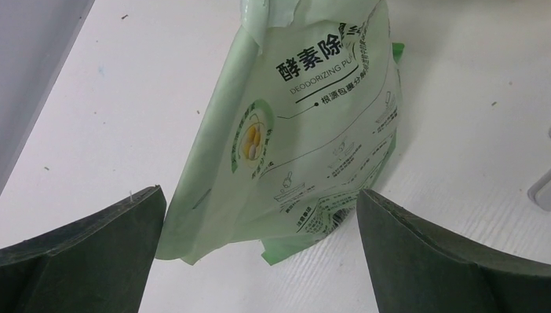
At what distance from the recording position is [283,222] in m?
0.25

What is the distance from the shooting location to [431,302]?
8.0cm

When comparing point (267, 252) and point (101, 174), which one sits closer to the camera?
point (267, 252)

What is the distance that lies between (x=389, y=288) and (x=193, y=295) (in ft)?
1.15

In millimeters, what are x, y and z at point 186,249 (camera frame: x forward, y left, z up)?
(149, 39, -41)

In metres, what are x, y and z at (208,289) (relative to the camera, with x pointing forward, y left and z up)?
(0.401, 0.079, -0.156)

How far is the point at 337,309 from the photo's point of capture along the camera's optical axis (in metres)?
0.35

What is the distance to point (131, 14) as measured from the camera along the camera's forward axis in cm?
48.6

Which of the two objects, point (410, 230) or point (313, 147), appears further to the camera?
point (313, 147)

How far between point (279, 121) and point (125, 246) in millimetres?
98

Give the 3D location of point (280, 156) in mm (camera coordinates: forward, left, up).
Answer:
(194, -3, 0)

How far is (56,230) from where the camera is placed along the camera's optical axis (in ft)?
0.31

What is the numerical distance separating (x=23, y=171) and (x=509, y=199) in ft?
2.12

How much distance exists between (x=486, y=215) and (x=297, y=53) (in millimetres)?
261

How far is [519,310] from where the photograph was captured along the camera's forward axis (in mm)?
53

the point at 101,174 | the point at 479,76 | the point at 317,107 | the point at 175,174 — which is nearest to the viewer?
the point at 317,107

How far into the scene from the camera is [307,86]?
0.18m

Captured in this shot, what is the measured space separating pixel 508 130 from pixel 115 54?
1.626 feet

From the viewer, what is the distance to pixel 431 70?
0.34 metres

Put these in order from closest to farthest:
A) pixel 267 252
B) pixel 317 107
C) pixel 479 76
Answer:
pixel 317 107, pixel 479 76, pixel 267 252

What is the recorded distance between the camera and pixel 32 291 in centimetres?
6.8

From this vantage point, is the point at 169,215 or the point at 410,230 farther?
the point at 169,215

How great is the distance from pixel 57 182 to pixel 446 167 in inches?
20.40
